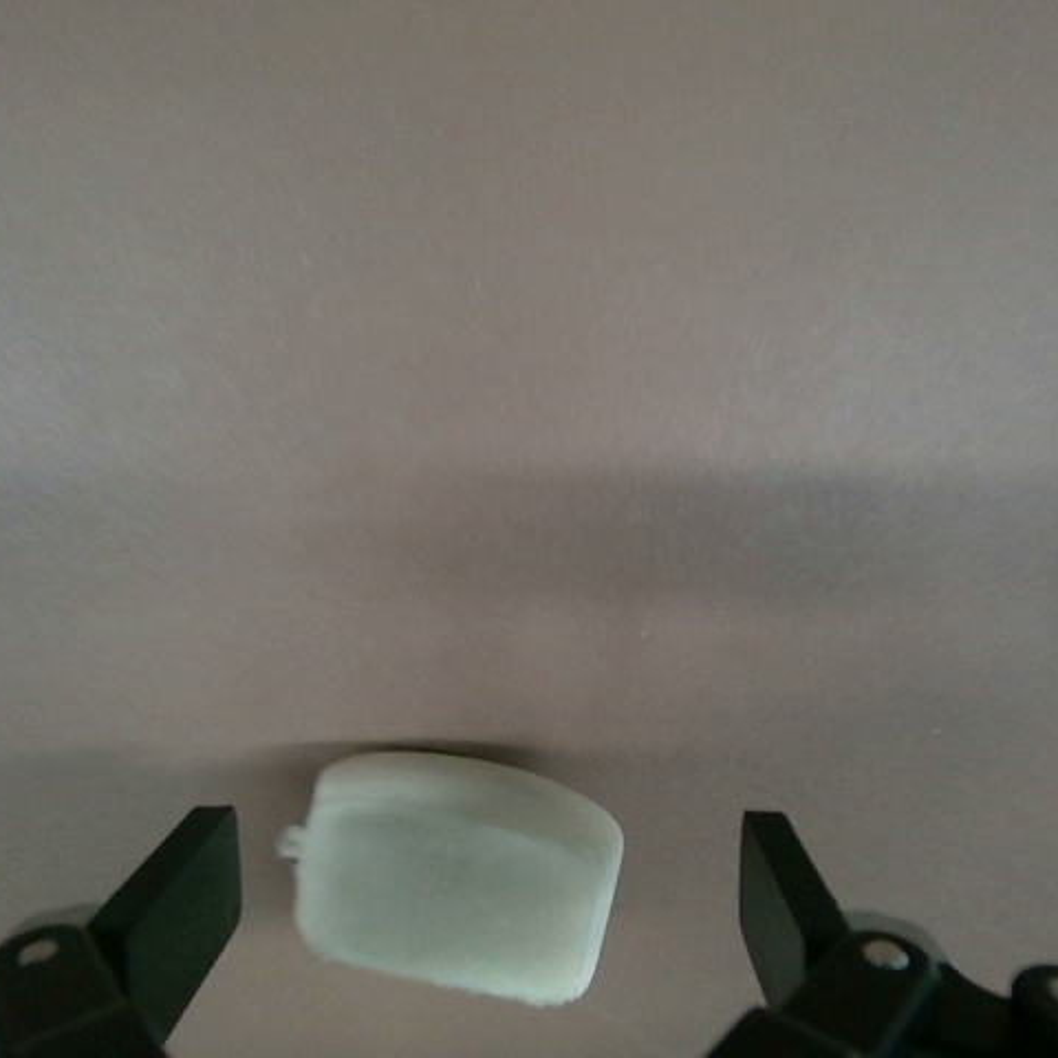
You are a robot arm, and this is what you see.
Estimate the actual length of the bun at pixel (463, 878).
a: 3.0 inches b: 6.0 inches
a
What does the bun at pixel (463, 878) measure across?
a: 7.8 inches b: 1.9 inches c: 3.0 inches d: 4.8 inches
b
Estimate depth: the bun at pixel (463, 878).
a: 29.2 inches b: 14.4 inches c: 7.1 inches
c
